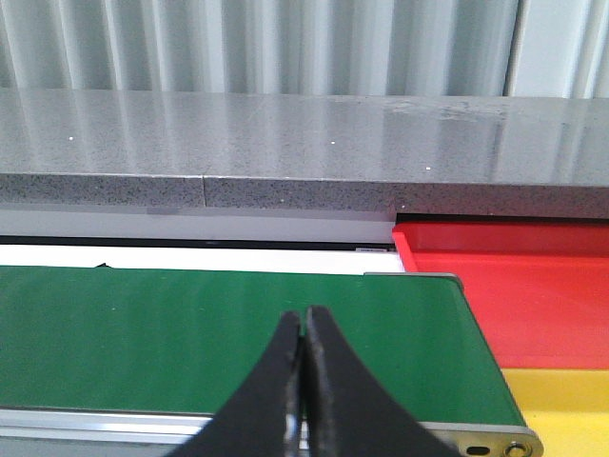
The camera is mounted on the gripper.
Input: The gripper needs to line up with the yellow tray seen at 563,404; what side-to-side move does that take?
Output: 18.2 centimetres right, more or less.
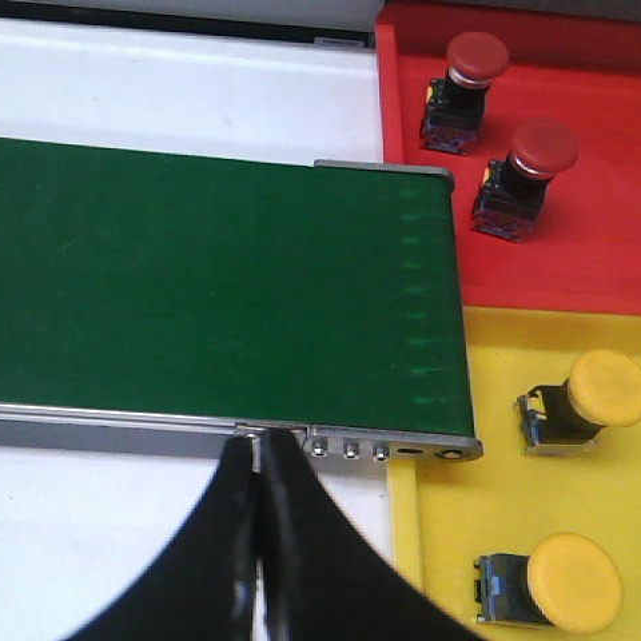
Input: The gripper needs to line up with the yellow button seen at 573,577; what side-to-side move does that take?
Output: 12.3 centimetres right, more or less.
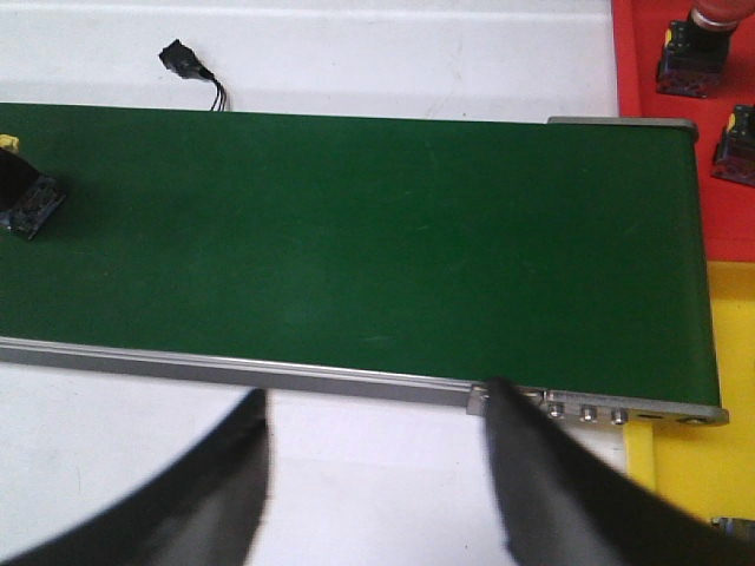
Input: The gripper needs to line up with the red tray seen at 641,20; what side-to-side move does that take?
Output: 19.2 centimetres right, more or less.
